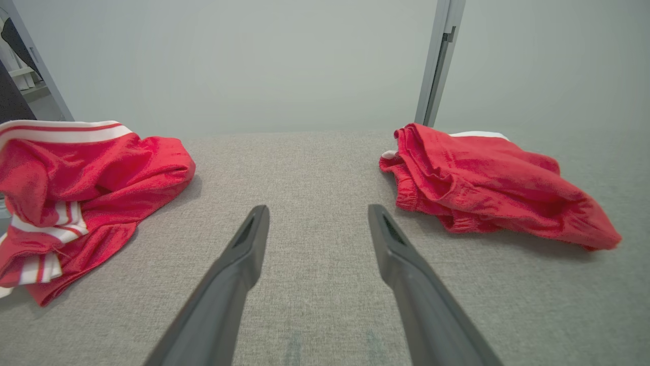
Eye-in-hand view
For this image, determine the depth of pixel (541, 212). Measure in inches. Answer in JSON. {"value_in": 7.3}
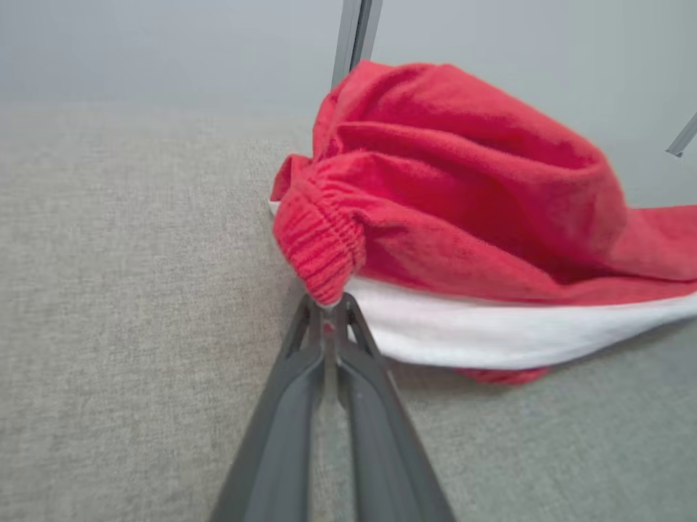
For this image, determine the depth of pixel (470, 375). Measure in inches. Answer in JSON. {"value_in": 5.5}
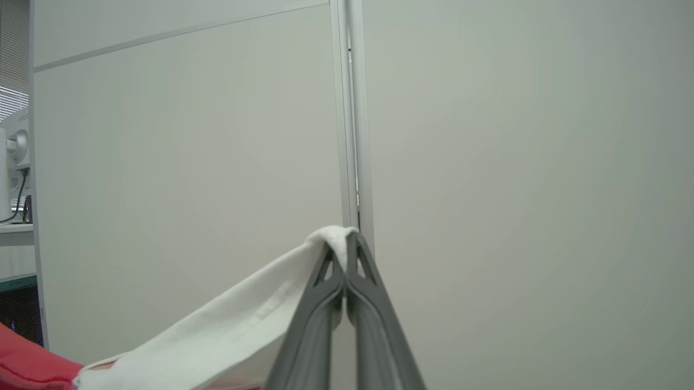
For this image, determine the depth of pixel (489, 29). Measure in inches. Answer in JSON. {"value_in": 24.4}
